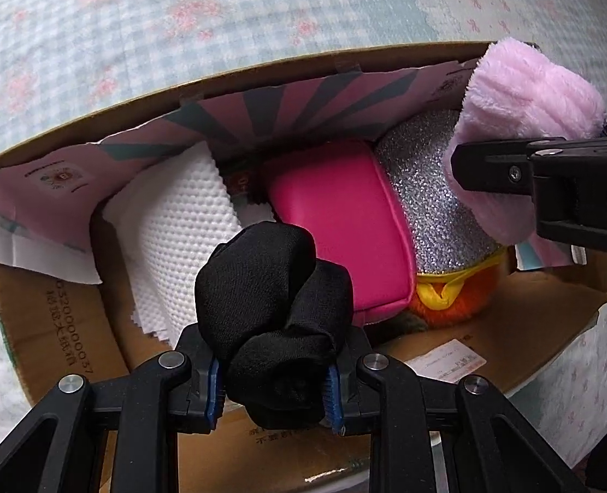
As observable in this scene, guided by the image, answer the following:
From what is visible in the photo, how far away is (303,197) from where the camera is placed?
0.166 meters

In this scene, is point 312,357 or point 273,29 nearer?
point 312,357

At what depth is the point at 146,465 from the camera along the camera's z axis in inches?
1.91

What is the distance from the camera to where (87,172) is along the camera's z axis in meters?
0.141

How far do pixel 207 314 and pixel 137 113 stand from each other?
8.9 cm

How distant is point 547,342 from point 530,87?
5.18 inches

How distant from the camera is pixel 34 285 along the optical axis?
12.5cm

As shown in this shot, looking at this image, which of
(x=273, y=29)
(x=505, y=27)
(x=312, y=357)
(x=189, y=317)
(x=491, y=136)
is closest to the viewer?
(x=312, y=357)

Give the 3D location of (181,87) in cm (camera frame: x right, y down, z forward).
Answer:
(-4.7, -6.2, 11.5)

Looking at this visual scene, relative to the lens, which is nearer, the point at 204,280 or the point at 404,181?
the point at 204,280

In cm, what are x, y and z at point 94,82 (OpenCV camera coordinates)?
(-16.0, -12.3, 19.9)

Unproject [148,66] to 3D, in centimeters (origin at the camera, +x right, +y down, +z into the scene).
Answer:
(-11.4, -13.3, 20.6)

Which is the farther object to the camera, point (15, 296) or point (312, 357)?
point (15, 296)

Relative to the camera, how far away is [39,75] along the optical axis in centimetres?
19.1

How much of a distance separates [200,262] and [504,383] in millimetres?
160

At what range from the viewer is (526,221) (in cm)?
11.7

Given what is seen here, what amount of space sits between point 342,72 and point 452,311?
142mm

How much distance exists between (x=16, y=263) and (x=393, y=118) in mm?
221

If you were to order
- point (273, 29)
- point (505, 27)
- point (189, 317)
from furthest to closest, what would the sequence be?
point (505, 27)
point (273, 29)
point (189, 317)

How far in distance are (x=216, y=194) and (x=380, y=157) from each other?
0.099 m

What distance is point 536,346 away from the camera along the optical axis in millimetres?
144

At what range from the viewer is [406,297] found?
0.526 ft

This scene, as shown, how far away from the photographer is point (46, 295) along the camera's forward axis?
0.437 feet
